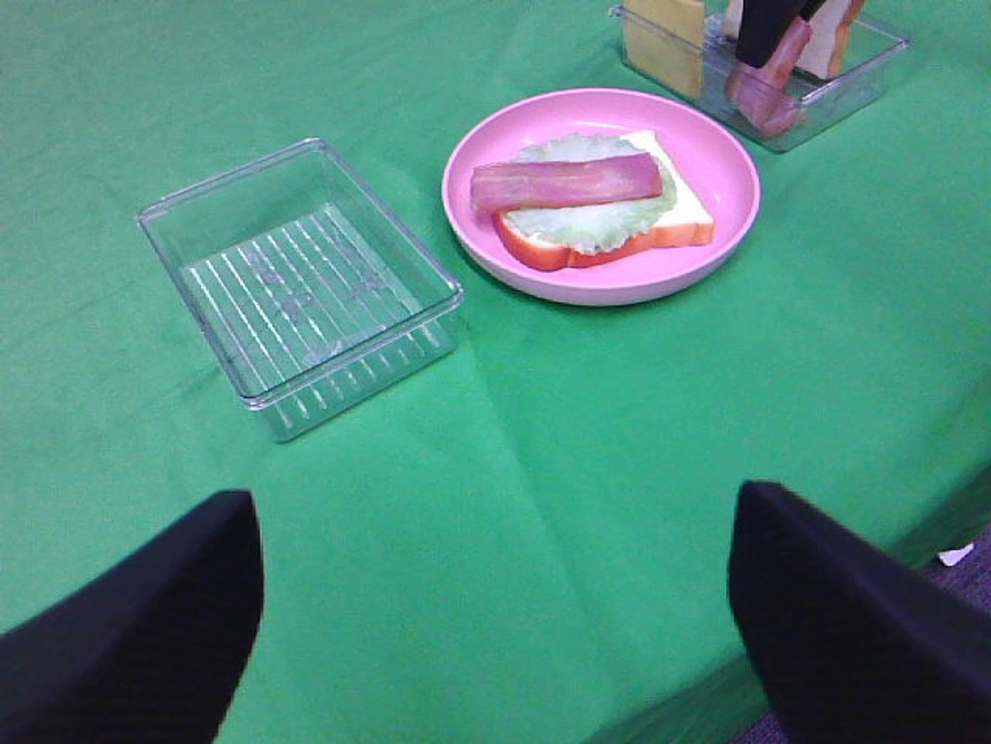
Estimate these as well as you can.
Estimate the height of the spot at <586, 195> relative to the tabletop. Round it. ~0.04m
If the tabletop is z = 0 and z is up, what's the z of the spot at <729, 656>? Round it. ~0.00m
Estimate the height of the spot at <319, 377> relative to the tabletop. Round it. ~0.04m
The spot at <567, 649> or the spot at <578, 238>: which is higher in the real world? The spot at <578, 238>
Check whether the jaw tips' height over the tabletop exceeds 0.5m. Nope
